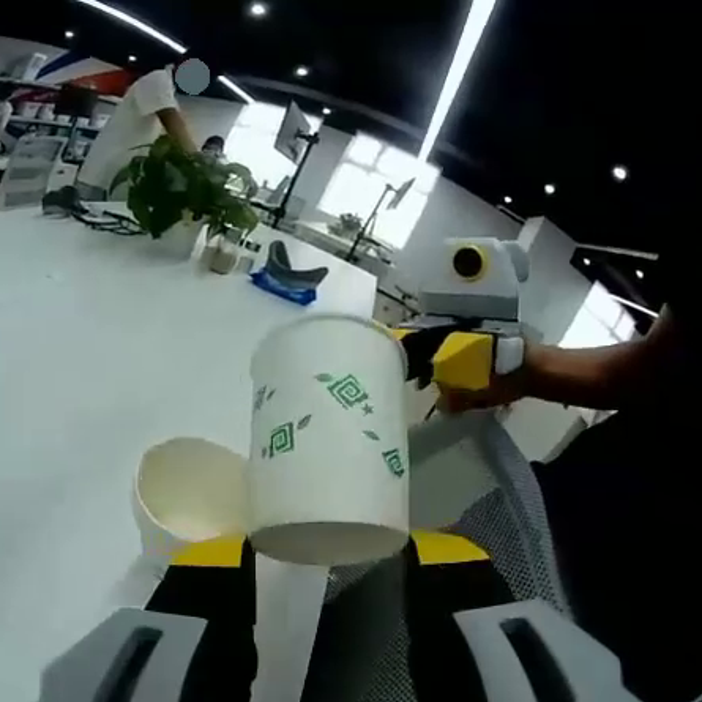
Would turning the camera left swing it toward or away from the potted plant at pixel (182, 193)?
A) away from B) toward
Answer: B) toward
If this photo were printed on thin paper and held up to a light, would the potted plant look to the left or right of the paper cup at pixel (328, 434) when seen from the back?
A) left B) right
Answer: B) right
If pixels are streamed from the bottom row upward, does the paper cup arrive before the potted plant?
A) yes B) no
Answer: A) yes
